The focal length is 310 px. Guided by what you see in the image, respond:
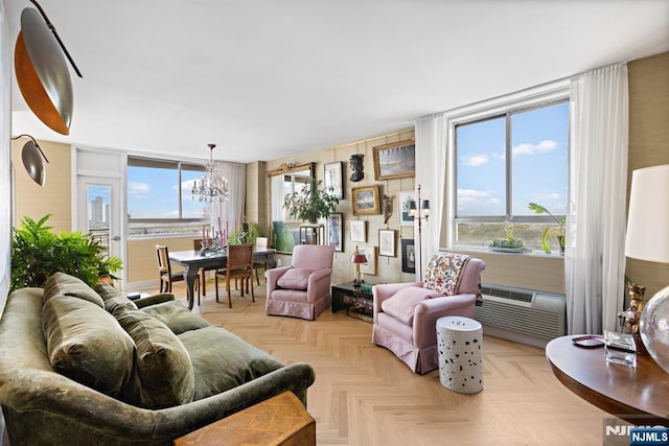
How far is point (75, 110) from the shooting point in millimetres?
3398

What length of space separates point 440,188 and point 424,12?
2207mm

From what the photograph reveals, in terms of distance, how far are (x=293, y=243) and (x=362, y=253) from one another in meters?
1.63

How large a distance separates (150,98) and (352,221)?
9.74ft

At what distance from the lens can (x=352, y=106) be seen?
3.30m

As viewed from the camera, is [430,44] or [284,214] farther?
[284,214]

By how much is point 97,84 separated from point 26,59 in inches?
95.3

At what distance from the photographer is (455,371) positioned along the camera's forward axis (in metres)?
2.29

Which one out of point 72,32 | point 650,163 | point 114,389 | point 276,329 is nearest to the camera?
point 114,389

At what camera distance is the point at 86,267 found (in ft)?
7.41

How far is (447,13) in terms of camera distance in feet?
6.00

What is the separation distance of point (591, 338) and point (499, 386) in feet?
2.93

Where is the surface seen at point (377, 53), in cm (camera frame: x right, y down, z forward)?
(32, -123, 227)

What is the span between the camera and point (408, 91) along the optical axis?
2955 millimetres

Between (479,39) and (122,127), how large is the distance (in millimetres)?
4137

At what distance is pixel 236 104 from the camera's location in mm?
3242

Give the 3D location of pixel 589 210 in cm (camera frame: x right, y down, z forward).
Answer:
(218, -11, 267)

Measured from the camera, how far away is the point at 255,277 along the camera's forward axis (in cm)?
618

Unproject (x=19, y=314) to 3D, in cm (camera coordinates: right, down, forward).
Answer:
(-133, 39, 132)

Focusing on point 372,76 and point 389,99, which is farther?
point 389,99

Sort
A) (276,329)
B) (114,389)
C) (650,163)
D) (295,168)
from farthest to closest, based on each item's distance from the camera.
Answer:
(295,168)
(276,329)
(650,163)
(114,389)

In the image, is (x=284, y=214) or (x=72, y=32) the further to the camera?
(x=284, y=214)

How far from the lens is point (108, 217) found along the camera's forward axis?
5203 mm
